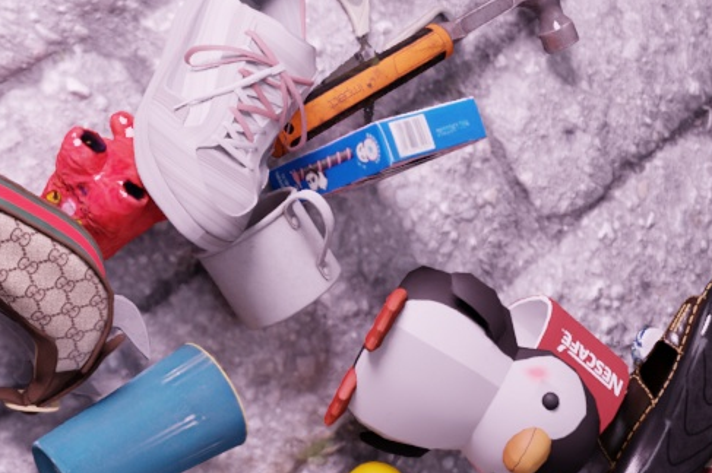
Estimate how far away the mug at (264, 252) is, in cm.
92.5
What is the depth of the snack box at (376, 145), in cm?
95.0
